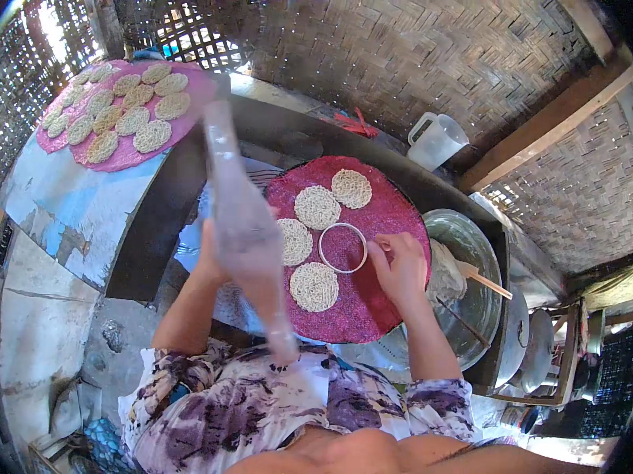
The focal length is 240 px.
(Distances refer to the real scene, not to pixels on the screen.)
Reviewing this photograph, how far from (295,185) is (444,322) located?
2.061 feet

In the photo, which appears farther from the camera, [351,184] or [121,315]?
[121,315]

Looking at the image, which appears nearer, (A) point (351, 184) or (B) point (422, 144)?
(A) point (351, 184)

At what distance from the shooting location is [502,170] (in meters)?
0.539

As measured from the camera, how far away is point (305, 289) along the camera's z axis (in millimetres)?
377

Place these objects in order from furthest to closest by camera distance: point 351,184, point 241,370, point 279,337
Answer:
point 351,184 → point 241,370 → point 279,337

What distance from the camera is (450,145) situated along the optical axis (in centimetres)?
56.1

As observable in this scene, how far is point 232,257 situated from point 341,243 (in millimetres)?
259

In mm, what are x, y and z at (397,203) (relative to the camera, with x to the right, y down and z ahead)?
(168, -70, 478)

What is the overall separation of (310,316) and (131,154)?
0.436 meters

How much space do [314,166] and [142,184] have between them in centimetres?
31.7

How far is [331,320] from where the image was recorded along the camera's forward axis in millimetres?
379

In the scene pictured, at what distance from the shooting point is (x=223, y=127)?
193mm

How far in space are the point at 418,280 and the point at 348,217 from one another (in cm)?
17.9

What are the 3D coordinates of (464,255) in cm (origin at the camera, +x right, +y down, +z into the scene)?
(46.7, 5.7, 66.1)

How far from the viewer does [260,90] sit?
2.053ft

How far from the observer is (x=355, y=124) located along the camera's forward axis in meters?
0.654

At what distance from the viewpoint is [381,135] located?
2.282 feet

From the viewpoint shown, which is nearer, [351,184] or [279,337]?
[279,337]

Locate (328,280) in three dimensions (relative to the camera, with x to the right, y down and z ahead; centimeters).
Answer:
(2.0, 7.1, 39.4)

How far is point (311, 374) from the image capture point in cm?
28.6

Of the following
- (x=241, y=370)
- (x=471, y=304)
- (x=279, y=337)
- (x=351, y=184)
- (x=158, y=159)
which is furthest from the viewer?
(x=471, y=304)

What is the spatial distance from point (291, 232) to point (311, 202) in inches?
2.60
